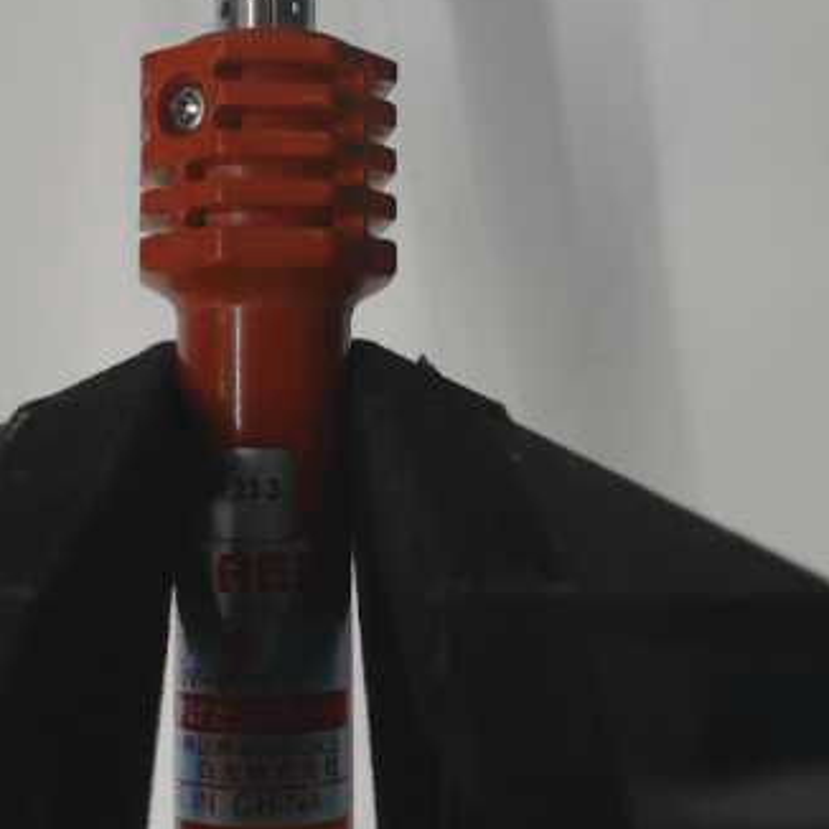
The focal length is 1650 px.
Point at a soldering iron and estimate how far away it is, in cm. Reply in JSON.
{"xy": [263, 540], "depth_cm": 14.3}
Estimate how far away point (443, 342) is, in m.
0.214
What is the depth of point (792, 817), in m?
0.067
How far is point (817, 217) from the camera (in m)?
0.215
